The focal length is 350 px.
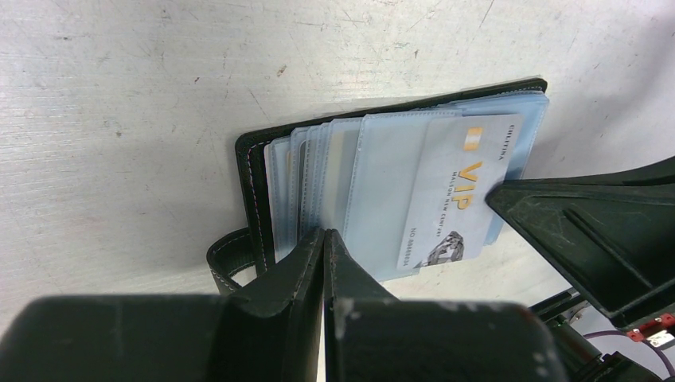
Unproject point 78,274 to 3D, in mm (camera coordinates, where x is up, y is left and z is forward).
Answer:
(-28, 89, 118)

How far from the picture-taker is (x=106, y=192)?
0.107m

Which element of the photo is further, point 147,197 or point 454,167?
point 454,167

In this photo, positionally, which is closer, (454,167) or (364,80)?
(364,80)

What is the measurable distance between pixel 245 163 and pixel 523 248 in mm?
262

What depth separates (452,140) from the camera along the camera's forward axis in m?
0.154

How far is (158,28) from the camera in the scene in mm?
90

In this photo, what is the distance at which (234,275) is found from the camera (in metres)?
0.147

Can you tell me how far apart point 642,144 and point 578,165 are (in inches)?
3.46

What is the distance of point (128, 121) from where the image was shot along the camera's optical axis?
9.9 cm

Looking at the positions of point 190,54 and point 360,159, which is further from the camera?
point 360,159

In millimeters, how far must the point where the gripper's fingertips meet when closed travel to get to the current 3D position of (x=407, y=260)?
61

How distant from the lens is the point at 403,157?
0.148 metres

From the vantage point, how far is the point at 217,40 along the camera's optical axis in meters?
0.099

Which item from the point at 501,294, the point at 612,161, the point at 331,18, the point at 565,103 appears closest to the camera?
the point at 331,18

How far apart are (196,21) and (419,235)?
137 millimetres

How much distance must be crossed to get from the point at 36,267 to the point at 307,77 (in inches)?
4.26

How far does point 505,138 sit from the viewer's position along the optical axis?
16.5 centimetres

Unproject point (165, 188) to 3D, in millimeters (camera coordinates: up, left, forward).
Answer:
(2, 58, 116)

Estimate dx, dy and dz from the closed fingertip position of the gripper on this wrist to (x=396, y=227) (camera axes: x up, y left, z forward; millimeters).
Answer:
(1, -35, 19)

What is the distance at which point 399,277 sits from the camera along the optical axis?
19.3 cm

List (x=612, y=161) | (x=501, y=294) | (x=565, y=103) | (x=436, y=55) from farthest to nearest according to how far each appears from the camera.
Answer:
(x=501, y=294), (x=612, y=161), (x=565, y=103), (x=436, y=55)

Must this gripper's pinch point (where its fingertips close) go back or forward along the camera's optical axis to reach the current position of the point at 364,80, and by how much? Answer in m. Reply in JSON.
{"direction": "back", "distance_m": 0.021}

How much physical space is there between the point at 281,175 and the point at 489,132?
0.327 feet

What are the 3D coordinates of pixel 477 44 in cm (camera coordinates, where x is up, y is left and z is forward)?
(6.4, -6.0, 14.5)

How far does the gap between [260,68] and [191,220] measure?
0.199 ft

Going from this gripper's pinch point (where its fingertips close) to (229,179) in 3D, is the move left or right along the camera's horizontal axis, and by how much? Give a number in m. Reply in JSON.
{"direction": "left", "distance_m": 0.033}
